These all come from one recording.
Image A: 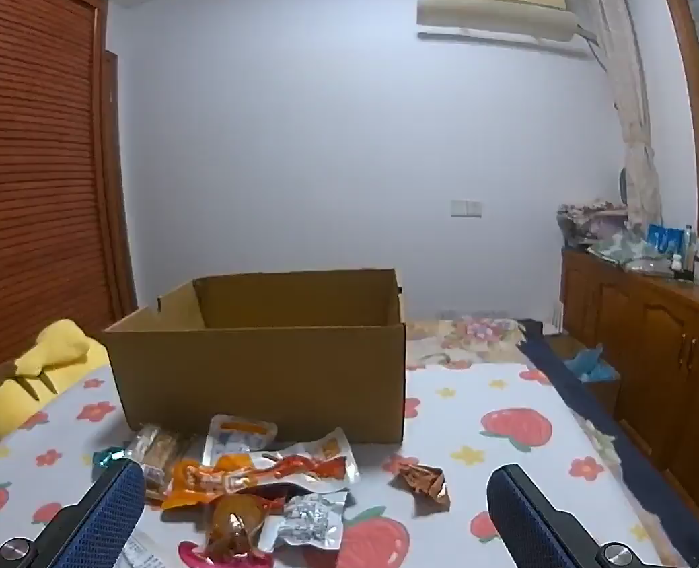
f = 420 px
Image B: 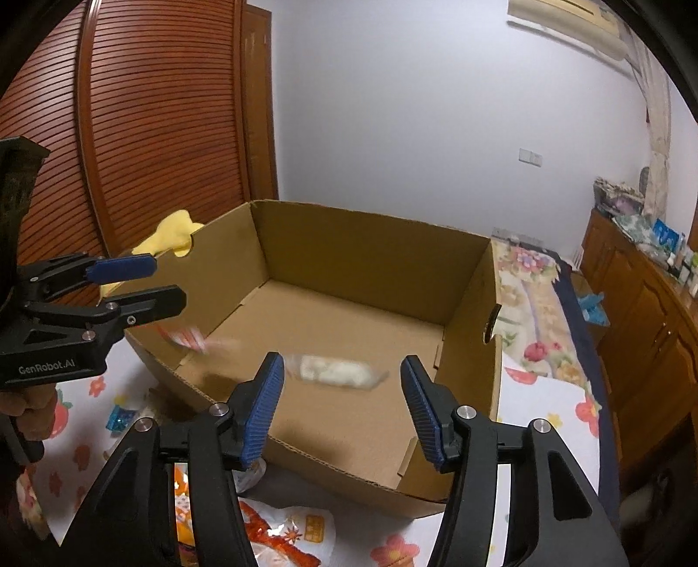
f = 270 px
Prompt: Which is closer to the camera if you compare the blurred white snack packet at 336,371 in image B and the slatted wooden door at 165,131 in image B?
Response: The blurred white snack packet is closest.

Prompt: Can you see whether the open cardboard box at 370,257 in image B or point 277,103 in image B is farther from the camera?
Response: Point 277,103 in image B is farther.

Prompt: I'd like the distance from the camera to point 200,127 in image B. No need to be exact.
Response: It's about 0.8m away.

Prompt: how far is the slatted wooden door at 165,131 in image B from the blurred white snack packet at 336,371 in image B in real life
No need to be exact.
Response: roughly 1.0m

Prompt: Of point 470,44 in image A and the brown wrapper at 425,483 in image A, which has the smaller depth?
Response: That would be the brown wrapper at 425,483 in image A.

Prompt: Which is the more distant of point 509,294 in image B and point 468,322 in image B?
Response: Point 509,294 in image B, it's more distant.

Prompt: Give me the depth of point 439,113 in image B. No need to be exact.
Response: 1.4m or so.

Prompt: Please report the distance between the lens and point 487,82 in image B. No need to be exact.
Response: Depth: 1.1m.

